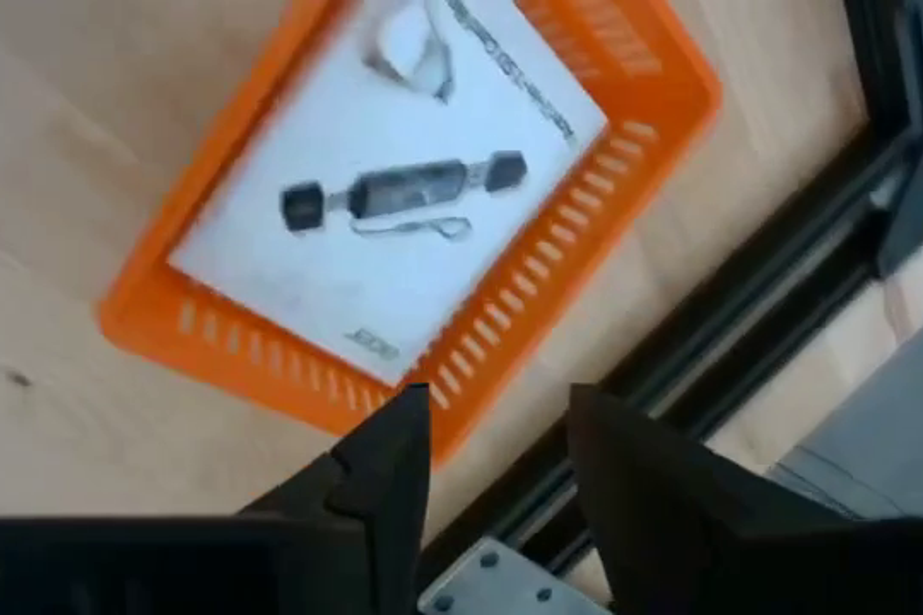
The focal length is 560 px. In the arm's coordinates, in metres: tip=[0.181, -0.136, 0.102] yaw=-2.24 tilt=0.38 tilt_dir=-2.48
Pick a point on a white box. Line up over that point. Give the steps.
White box: at (364, 292)
Where the gripper would land: (364, 240)
Gap right in the picture ≈ -0.001 m
Gap up in the picture ≈ -0.021 m
Picture right, in the arm's axes = (cos(yaw), sin(yaw)) = (cos(-2.24), sin(-2.24)) = (-0.620, -0.784)
Picture up, in the arm's axes = (-sin(yaw), cos(yaw)) = (0.784, -0.620)
Move = gap right · picture right + gap up · picture up = -0.001 · (-0.620, -0.784) + (-0.021) · (0.784, -0.620) = (-0.016, 0.014) m
Target = tip + move = (0.181, -0.136) + (-0.016, 0.014) = (0.165, -0.122) m
Distance to move = √((-0.016)² + 0.014²) = 0.021 m
Already lined up (within 0.02 m)? 0.021 ≥ 0.02, so no
